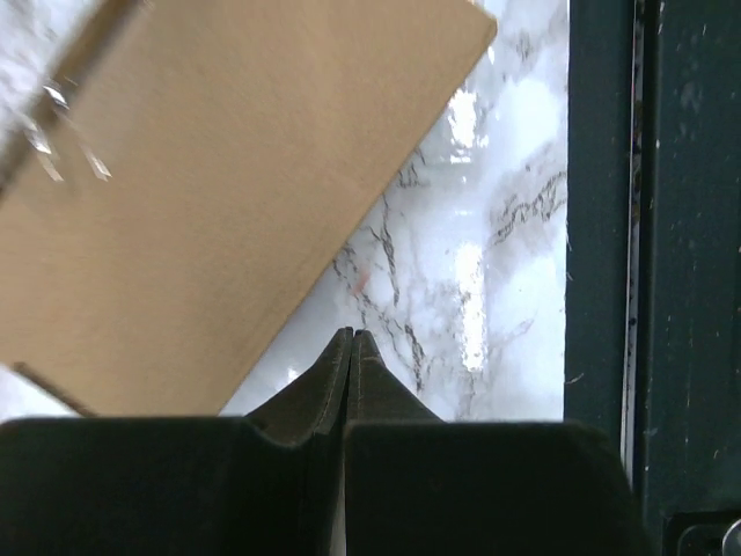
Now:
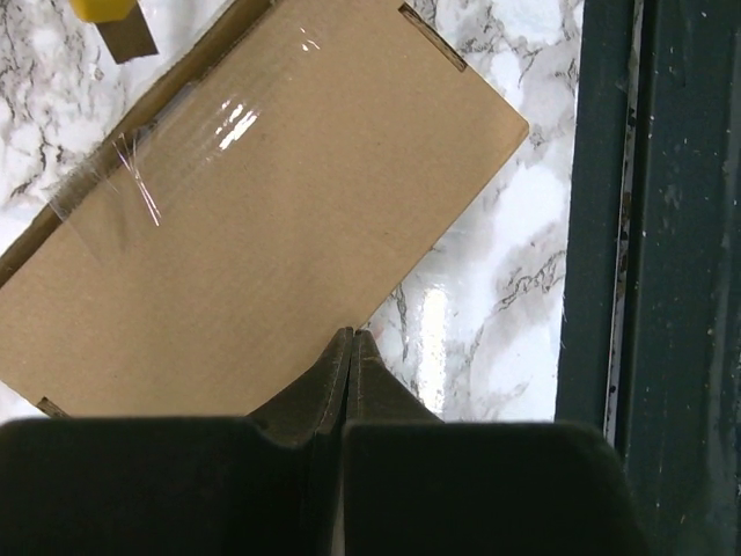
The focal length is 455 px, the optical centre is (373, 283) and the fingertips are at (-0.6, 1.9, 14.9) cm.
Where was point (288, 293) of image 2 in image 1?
[247, 237]
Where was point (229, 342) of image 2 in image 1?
[193, 293]
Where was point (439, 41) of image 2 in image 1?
out of view
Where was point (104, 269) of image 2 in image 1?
[57, 230]
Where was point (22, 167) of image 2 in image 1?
out of view
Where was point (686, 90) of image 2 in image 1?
out of view
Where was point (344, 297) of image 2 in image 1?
[307, 236]
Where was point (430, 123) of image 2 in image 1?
[382, 33]
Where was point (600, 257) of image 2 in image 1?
[610, 178]
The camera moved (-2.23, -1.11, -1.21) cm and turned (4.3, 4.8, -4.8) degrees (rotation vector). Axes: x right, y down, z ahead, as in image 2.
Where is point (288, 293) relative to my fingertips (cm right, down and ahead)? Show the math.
In image 1: (247, 237)
Lens distortion: small
Corrected for the turn = (247, 237) rotated by (-4.3, -4.8, 4.8) degrees = (209, 258)
Shift in x = 209 − 288 = -79 px
Pixels from centre = 209 − 373 = -164 px
Depth = (focal length × move right − pixels from centre × move ahead) / shift = (455 × (-2.23) − (-164) × (-1.21)) / (-79) = (-1014.65 − 198.44) / (-79) = -1213.09 / (-79) = 15.4 cm
Right of the camera = (x − centre x) × depth / focal length = (288 − 373) × 15.4 / 455 = -2.9 cm
Down from the camera = (y − centre y) × depth / focal length = (293 − 283) × 15.4 / 455 = 0.3 cm
From the fingertips = (right, down, depth) − fingertips = (-2.9, 0.3, 15.4) − (-0.6, 1.9, 14.9) = (-2.3, -1.6, 0.5) cm
Would closing now pinch that exact spot? maybe
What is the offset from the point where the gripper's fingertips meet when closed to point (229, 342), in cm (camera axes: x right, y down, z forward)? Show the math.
In image 1: (193, 293)
Lens distortion: small
Corrected for the turn = (193, 293) rotated by (-4.3, -4.8, 4.8) degrees = (145, 311)
Shift in x = 145 − 229 = -84 px
Pixels from centre = 145 − 373 = -228 px
Depth = (focal length × move right − pixels from centre × move ahead) / shift = (455 × (-2.23) − (-228) × (-1.21)) / (-84) = (-1014.65 − 275.88) / (-84) = -1290.53 / (-84) = 15.4 cm
Right of the camera = (x − centre x) × depth / focal length = (229 − 373) × 15.4 / 455 = -4.9 cm
Down from the camera = (y − centre y) × depth / focal length = (342 − 283) × 15.4 / 455 = 2.0 cm
From the fingertips = (right, down, depth) − fingertips = (-4.9, 2.0, 15.4) − (-0.6, 1.9, 14.9) = (-4.3, 0.1, 0.5) cm
Would closing now pinch that exact spot? maybe
